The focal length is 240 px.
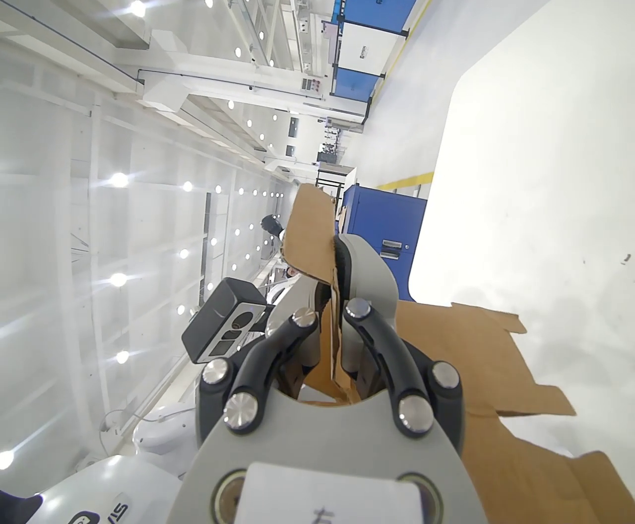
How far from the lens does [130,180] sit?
3.697 meters

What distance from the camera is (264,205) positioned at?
7408mm

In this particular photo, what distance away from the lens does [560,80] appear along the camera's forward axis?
1.044ft

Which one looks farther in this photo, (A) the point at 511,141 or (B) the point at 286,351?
(A) the point at 511,141

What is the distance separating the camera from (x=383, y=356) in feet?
0.238

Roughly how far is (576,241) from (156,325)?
5.568 meters

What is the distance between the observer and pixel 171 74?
11.945 ft

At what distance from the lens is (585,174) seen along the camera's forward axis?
0.274 meters

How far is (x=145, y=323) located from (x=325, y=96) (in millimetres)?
5335

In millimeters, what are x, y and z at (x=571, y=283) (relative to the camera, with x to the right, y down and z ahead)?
(288, 41, 269)

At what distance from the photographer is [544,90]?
1.133 feet

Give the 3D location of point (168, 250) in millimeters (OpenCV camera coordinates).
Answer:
(-3176, 23, 4576)

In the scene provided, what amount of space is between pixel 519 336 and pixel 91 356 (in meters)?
4.871

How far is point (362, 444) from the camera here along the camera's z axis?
0.053m

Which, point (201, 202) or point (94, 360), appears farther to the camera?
point (201, 202)

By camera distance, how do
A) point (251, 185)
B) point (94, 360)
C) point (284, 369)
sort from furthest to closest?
1. point (251, 185)
2. point (94, 360)
3. point (284, 369)

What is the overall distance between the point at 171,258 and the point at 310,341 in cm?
556.0

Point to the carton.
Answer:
(476, 347)
